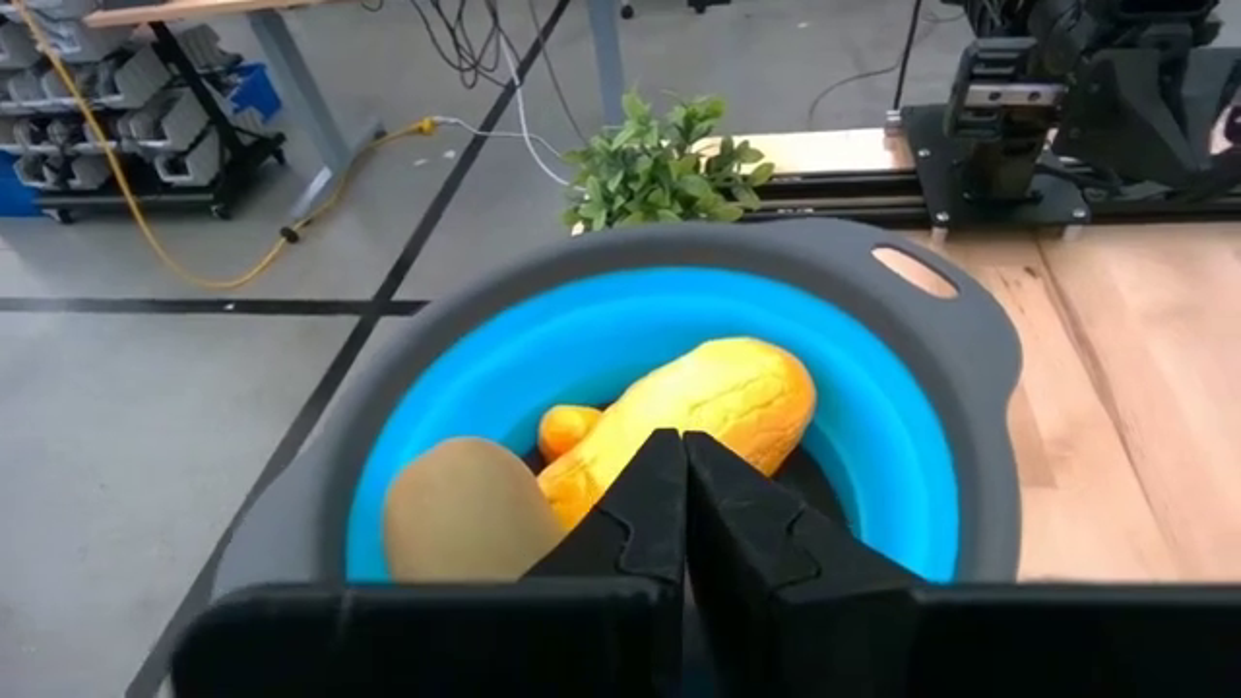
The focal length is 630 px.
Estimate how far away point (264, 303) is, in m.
2.054
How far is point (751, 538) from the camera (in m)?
0.068
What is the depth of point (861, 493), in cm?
20.8
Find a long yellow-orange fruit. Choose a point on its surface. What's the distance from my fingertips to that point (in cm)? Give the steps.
Where the fingertips would meet: at (684, 465), depth ≈ 11.0 cm
Long yellow-orange fruit: at (733, 390), depth ≈ 21.3 cm
Ahead = object depth − fingertip depth = 21.3 − 11.0 = 10.3 cm
Right of the fingertips ≈ 2.6 cm
Down from the fingertips ≈ -0.7 cm
Distance = √(ahead² + right² + down²) = √(10.3² + 2.6² + (-0.7)²) = 10.6 cm
